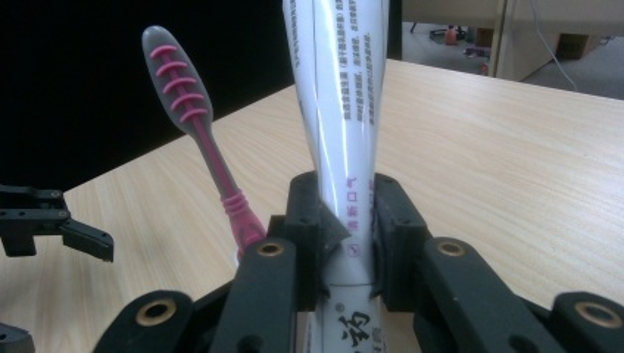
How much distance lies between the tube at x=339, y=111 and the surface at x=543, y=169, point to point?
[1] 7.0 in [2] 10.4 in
[2] 10.4 in
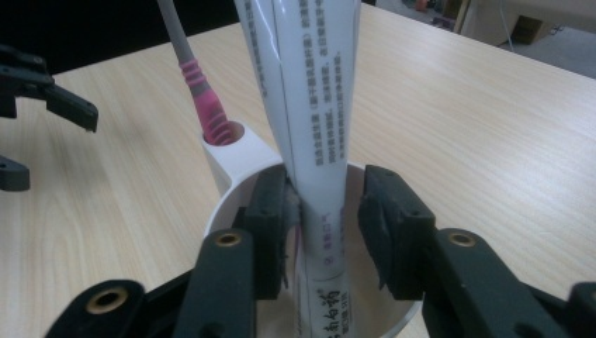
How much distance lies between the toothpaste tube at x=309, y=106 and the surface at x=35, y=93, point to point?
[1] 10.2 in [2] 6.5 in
[1] 10.2 in
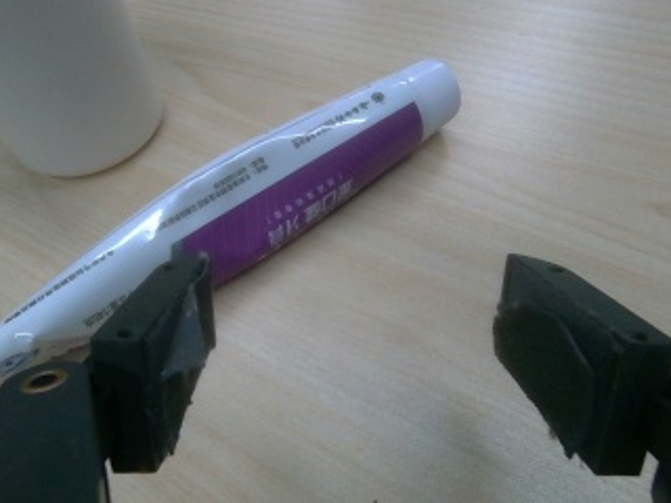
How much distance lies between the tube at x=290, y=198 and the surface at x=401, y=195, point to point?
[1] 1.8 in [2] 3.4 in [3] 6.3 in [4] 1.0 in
[1] 1.8 in
